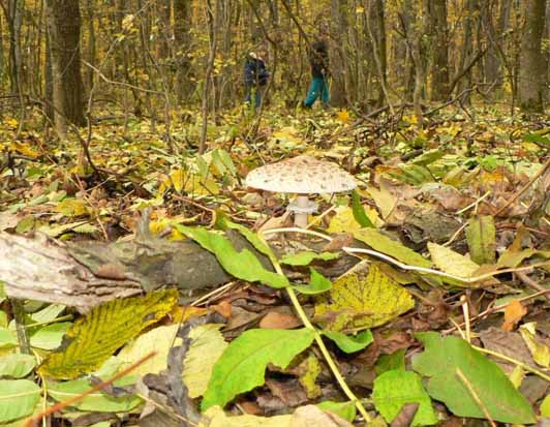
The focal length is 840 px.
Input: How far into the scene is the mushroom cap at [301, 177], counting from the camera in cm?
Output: In this image, the depth of the mushroom cap at [301, 177] is roughly 109.4 cm.
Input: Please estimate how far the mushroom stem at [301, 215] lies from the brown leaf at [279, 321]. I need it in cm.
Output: The 3D distance between the mushroom stem at [301, 215] and the brown leaf at [279, 321] comes to 32.0 cm.
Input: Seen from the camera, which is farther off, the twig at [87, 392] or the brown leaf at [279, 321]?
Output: Between the twig at [87, 392] and the brown leaf at [279, 321], the more distant from the lens is the brown leaf.
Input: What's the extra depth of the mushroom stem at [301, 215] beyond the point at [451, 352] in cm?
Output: The mushroom stem at [301, 215] sits deeper in the scene than the point at [451, 352], by 36.5 cm.
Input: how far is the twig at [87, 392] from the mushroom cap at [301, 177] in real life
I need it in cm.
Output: The distance from the mushroom cap at [301, 177] to the twig at [87, 392] is 54.5 cm.
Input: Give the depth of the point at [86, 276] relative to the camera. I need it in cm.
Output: The camera depth at the point at [86, 276] is 79.3 cm.
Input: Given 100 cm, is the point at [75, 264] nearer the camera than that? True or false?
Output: true
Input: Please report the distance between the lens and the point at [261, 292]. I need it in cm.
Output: The camera sees the point at [261, 292] at a depth of 82.3 cm.
